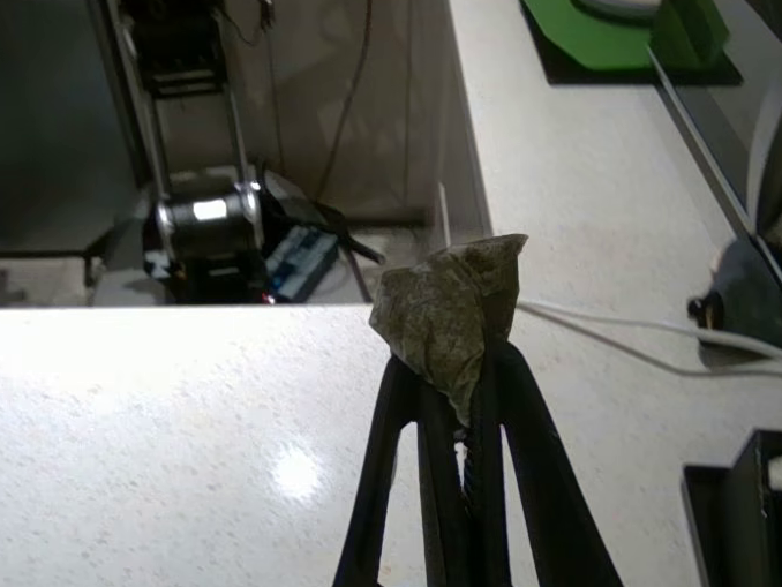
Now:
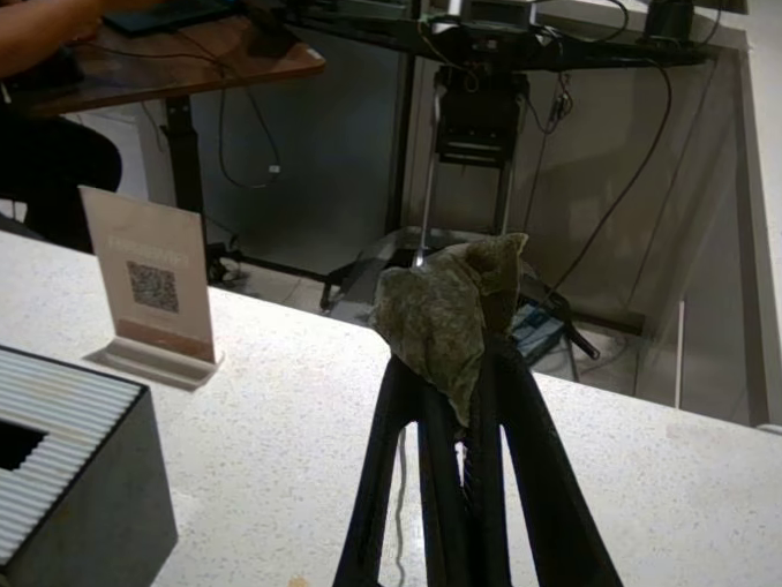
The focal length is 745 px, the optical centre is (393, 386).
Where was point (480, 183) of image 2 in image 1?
[206, 113]
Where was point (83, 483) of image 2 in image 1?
out of view
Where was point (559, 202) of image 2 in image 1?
[304, 113]
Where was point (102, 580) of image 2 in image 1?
out of view
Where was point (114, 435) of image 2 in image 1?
out of view
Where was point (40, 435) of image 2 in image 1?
out of view
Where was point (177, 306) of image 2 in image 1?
out of view
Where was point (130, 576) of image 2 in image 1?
out of view
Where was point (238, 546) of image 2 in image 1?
out of view
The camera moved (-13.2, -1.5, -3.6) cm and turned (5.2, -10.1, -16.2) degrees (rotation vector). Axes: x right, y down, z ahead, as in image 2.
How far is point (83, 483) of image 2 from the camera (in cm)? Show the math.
Match in image 1: out of view, so can't triangulate
Estimated depth ~ 39.2 cm
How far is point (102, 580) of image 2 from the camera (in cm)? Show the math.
Match in image 1: out of view, so can't triangulate
Estimated depth ~ 43.4 cm
